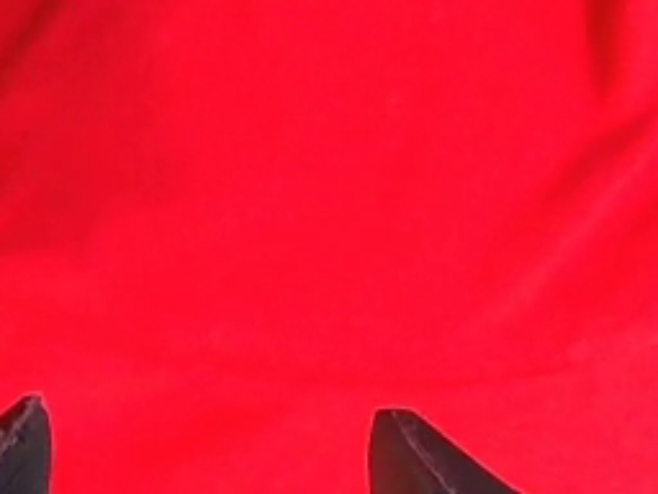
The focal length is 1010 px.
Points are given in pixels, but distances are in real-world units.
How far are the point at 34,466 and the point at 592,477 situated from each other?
211 millimetres

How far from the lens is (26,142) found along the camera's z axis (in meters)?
0.197

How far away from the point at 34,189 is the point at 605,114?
13.9cm

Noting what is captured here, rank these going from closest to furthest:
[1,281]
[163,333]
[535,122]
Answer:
1. [1,281]
2. [163,333]
3. [535,122]

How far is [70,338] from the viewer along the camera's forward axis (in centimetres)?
21.6

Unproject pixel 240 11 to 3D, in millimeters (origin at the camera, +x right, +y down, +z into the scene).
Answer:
(-18, -48, 208)

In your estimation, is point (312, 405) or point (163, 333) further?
point (312, 405)

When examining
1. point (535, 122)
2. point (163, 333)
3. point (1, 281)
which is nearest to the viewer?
point (1, 281)

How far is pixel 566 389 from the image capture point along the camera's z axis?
0.282 metres

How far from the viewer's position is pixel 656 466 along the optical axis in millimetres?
308

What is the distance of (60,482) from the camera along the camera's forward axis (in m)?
0.227

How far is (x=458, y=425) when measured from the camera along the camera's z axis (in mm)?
271

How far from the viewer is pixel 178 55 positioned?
0.205 metres

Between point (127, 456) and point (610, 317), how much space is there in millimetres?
135

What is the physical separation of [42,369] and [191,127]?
0.062m

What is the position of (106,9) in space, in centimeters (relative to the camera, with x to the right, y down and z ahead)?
(-4.3, -4.6, 19.6)

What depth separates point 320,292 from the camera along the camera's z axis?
23.8 cm

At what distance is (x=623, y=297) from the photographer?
10.94 inches

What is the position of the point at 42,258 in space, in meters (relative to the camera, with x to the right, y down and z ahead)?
(-0.060, 0.002, 0.207)

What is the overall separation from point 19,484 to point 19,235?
95mm

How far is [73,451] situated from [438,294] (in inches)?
3.77

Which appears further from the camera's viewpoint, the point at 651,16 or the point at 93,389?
the point at 651,16

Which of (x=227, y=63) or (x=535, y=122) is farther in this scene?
(x=535, y=122)
